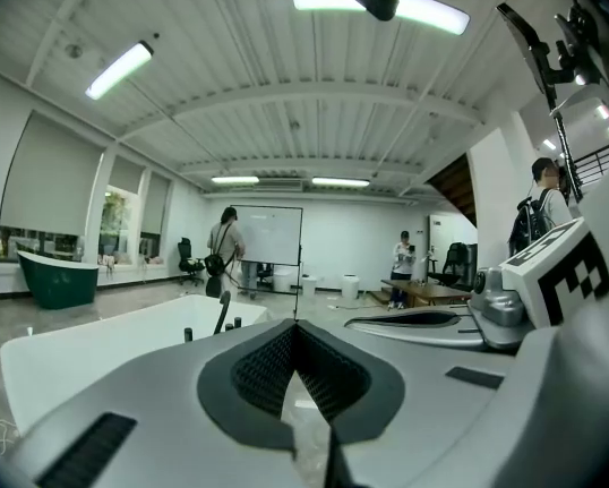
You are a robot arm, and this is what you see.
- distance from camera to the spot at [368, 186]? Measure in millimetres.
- approximately 4217 mm
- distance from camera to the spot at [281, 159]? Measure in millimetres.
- approximately 3158 mm
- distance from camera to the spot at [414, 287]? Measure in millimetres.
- approximately 1723 mm
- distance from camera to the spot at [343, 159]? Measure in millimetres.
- approximately 3074 mm
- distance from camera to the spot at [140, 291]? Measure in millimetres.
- approximately 2360 mm
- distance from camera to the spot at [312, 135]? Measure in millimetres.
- approximately 2452 mm
